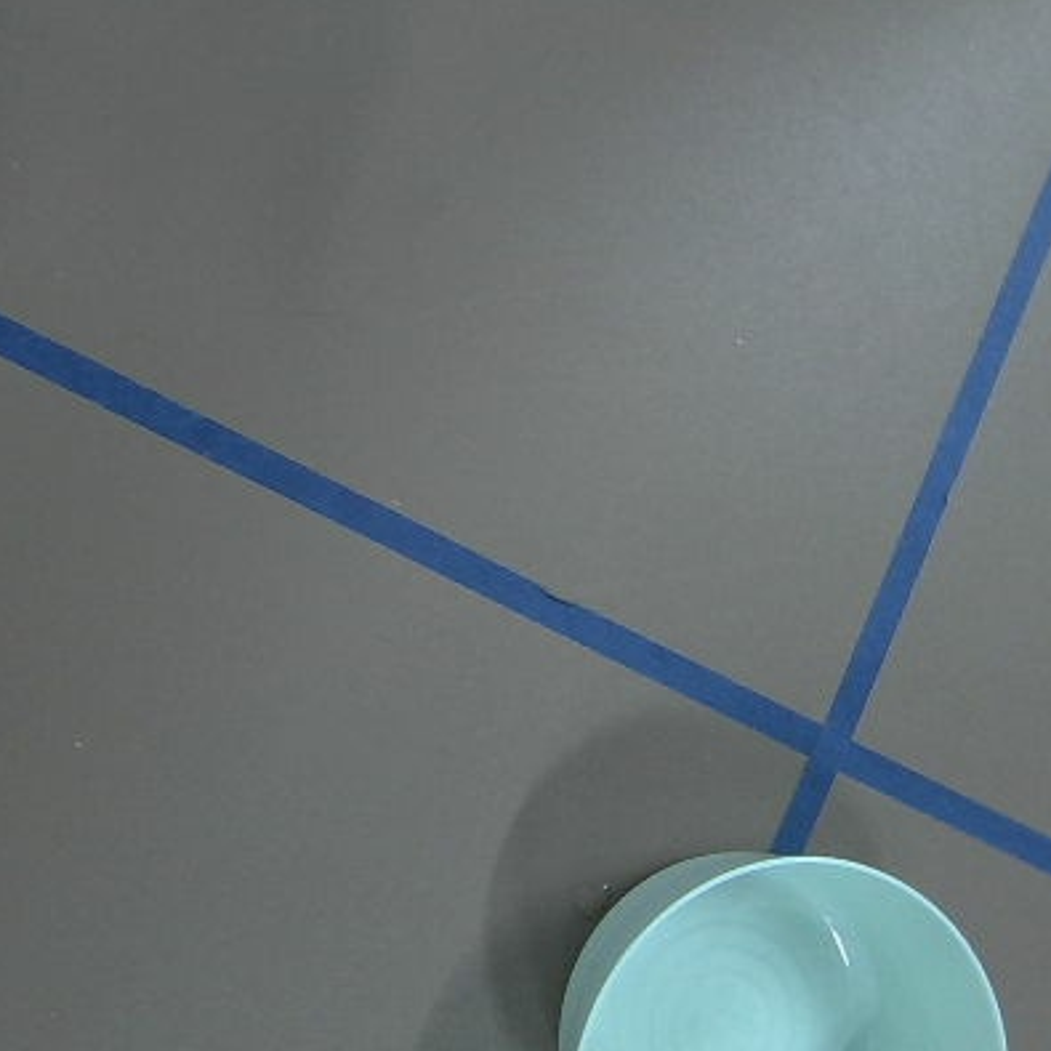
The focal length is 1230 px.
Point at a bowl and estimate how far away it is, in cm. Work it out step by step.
Pixel: (746, 972)
Opposite edges: (573, 973), (983, 973)
Span in pixels = 983 - 573 = 410 px
Physical span ≈ 10.5 cm
Distance from the camera = focal length · physical span / span in pixels = 1230 · 10.5 / 410 = 31.5 cm
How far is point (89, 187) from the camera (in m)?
0.333
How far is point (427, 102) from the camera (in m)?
0.349
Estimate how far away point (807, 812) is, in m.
0.359
